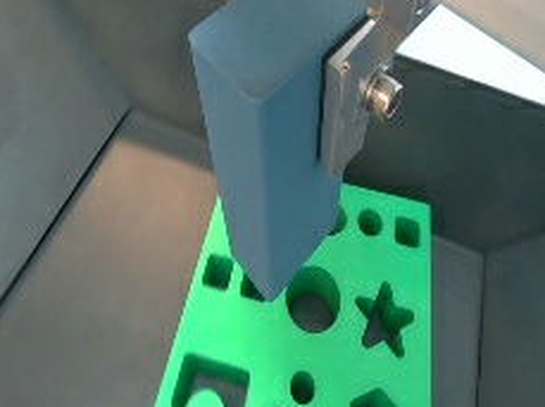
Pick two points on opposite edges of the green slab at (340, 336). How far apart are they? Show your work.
Actual size ≈ 23.2 cm
Opposite edges: (177, 336), (429, 336)
Apparent size = 429 - 177 = 252 px
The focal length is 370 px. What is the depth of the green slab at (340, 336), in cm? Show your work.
Distance = focal length × actual size / apparent size = 370 × 23.2 / 252 = 34.1 cm
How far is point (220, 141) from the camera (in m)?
0.134
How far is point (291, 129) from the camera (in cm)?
12.3
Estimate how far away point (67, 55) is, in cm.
47.1
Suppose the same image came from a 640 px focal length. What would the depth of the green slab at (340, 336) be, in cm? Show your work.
Distance = focal length × actual size / apparent size = 640 × 23.2 / 252 = 58.9 cm
